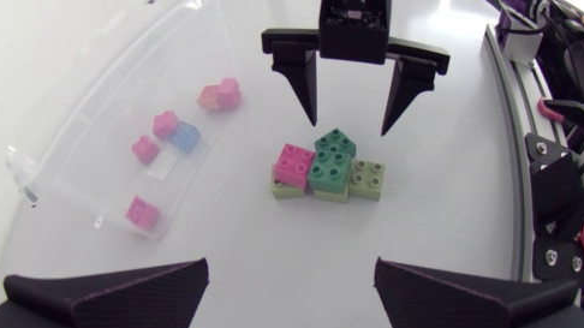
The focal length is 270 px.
Q: From the camera, how far is the pink brick at (295, 161)?
A: Depth: 24.7 centimetres.
Q: is the pink brick at (295, 161) over 1.3 centimetres wide
Answer yes or no.
A: yes
